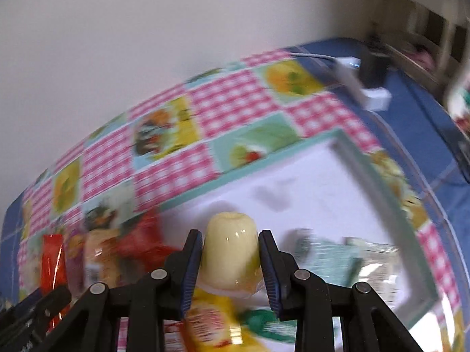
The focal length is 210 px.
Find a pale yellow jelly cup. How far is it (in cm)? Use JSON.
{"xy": [229, 257], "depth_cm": 9.6}
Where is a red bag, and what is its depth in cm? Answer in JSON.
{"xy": [146, 243], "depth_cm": 18.0}
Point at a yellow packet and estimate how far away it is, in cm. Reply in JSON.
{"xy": [214, 324], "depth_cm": 13.4}
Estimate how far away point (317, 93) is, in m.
0.290
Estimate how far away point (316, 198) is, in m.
0.212
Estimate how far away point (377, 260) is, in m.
0.146
